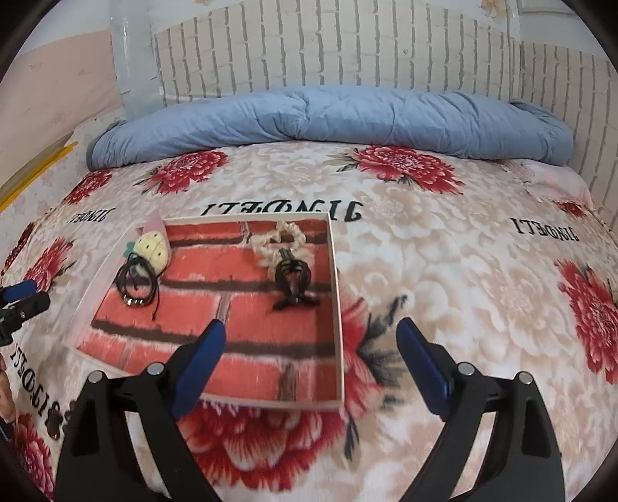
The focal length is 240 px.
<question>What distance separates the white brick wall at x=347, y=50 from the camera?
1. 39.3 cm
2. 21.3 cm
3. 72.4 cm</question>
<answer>3</answer>
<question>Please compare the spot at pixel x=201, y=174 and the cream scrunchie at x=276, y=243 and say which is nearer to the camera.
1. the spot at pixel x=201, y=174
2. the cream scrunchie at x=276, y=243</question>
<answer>2</answer>
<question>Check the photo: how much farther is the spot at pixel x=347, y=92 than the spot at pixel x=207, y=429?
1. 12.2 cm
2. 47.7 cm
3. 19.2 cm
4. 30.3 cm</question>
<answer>2</answer>
